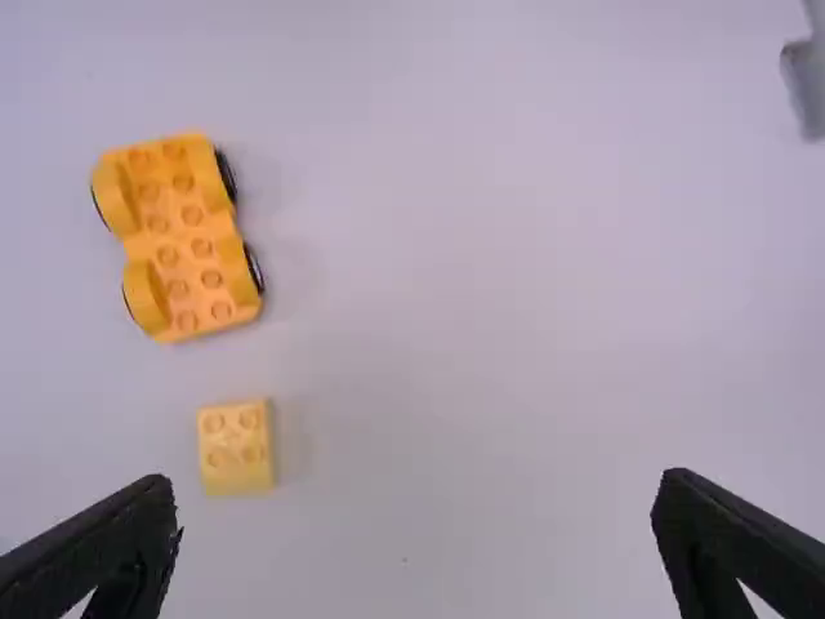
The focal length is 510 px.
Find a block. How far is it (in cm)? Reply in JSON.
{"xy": [236, 448], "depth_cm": 23.8}
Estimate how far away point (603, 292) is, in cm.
29.8
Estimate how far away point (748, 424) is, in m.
0.31
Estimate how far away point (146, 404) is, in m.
0.25
